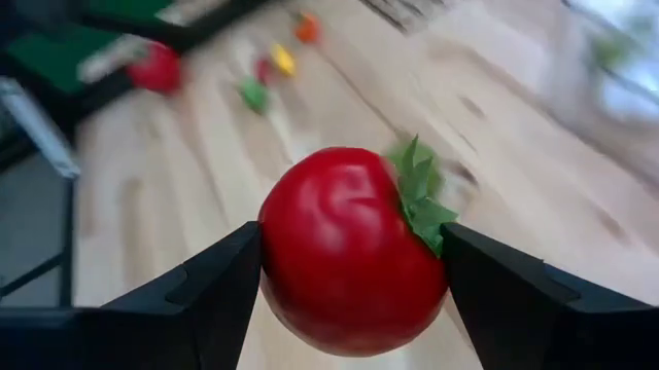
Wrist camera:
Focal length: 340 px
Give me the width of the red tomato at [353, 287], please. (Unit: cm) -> 4.7 centimetres
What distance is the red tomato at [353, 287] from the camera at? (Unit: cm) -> 8.9 centimetres
